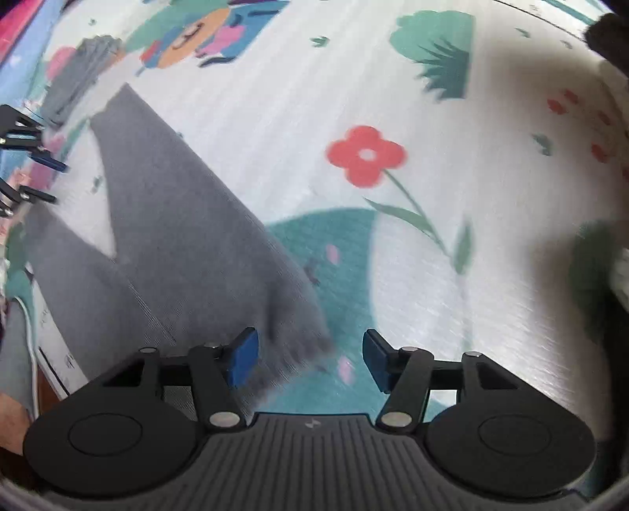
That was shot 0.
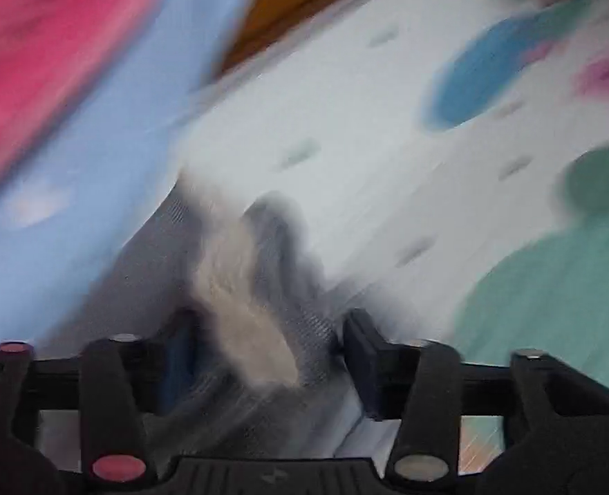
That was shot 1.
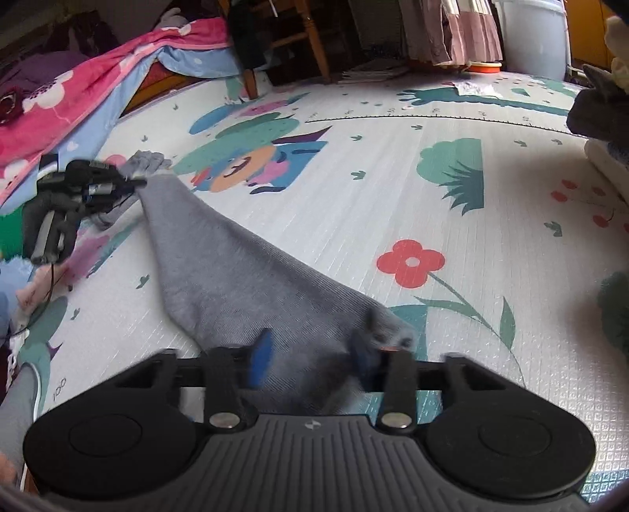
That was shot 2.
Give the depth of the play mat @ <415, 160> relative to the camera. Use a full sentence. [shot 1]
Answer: From where the picture was taken, the play mat @ <415, 160> is about 0.570 m away.
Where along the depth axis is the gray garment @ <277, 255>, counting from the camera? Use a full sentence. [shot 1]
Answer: From where the picture was taken, the gray garment @ <277, 255> is about 0.166 m away.
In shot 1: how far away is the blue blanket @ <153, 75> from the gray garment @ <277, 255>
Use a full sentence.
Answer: In the real scene, the gray garment @ <277, 255> and the blue blanket @ <153, 75> are separated by 0.303 m, point to point.
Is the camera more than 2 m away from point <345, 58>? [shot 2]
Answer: no
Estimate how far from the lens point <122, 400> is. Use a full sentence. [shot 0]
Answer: The depth of point <122, 400> is 0.056 m.
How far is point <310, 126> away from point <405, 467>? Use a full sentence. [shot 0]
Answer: The distance of point <310, 126> from point <405, 467> is about 0.257 m.
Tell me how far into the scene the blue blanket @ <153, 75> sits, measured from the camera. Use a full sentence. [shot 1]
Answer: The camera's distance to the blue blanket @ <153, 75> comes out to 0.403 m.
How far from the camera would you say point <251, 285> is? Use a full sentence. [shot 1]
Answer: The scene depth at point <251, 285> is 0.160 m.
